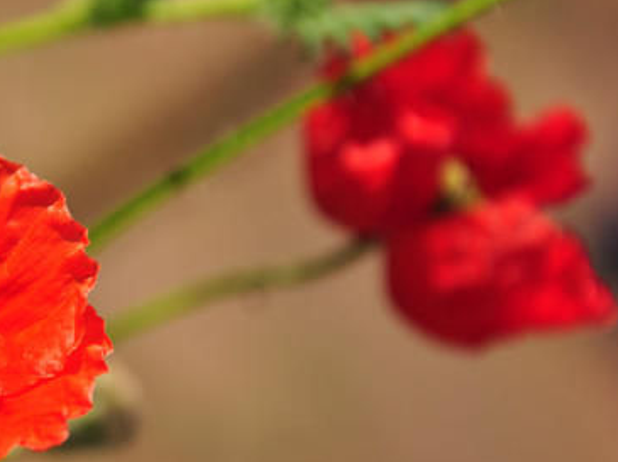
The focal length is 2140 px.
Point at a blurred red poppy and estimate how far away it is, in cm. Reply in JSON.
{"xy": [456, 197], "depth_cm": 27.4}
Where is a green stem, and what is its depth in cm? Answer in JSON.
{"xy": [156, 7], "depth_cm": 26.1}
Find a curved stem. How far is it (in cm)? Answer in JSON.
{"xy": [391, 56], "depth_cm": 23.1}
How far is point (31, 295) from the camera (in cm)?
22.1
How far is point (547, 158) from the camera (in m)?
0.280
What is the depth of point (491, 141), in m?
0.277
